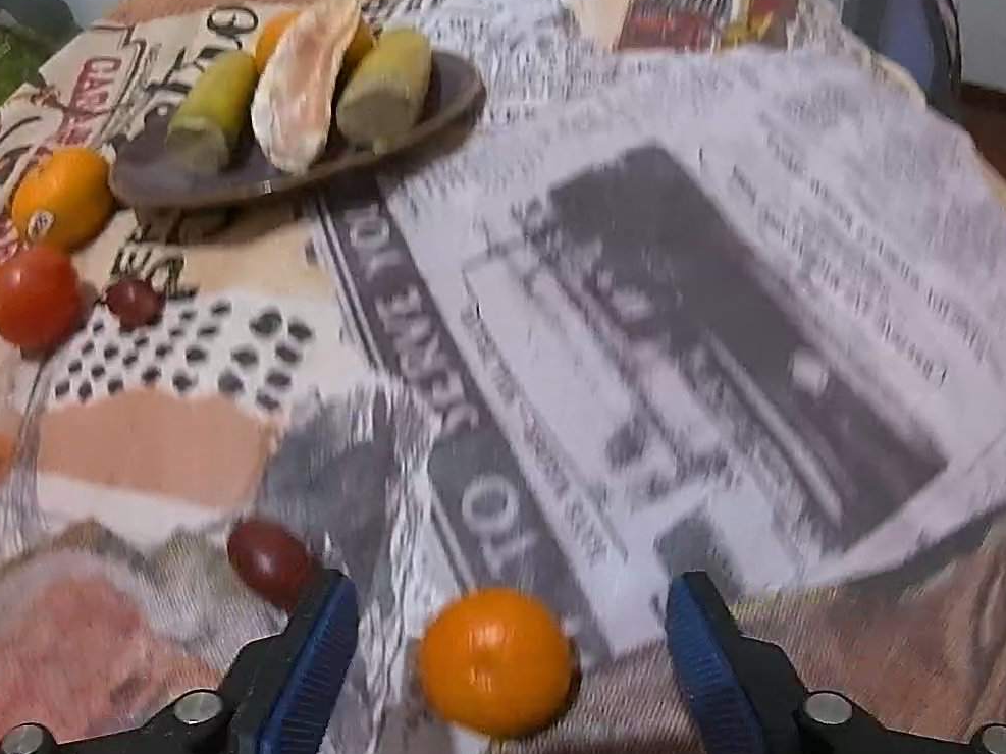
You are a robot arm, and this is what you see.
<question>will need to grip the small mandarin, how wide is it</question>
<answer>3.7 centimeters</answer>
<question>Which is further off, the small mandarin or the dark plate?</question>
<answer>the dark plate</answer>
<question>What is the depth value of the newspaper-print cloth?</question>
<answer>20.5 centimeters</answer>
